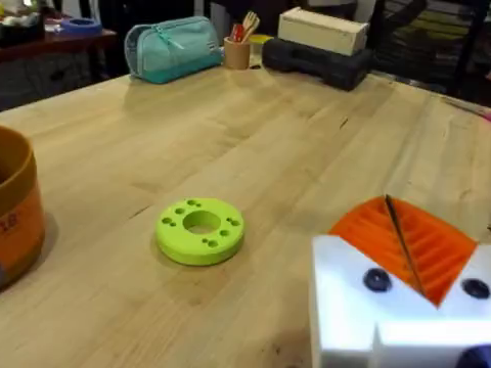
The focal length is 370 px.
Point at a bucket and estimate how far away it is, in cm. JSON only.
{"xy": [8, 209], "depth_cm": 28.2}
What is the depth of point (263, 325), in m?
0.32
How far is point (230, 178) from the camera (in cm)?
48.6
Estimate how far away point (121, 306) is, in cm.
31.2
